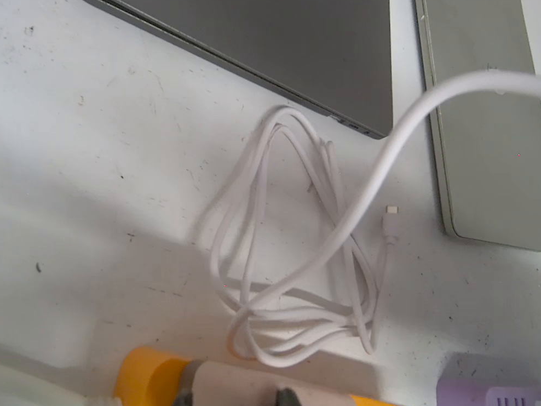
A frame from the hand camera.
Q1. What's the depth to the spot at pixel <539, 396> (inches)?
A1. 10.9

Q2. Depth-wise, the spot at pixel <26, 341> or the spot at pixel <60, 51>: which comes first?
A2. spot at pixel <26, 341>

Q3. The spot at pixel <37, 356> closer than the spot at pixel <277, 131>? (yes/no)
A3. Yes.

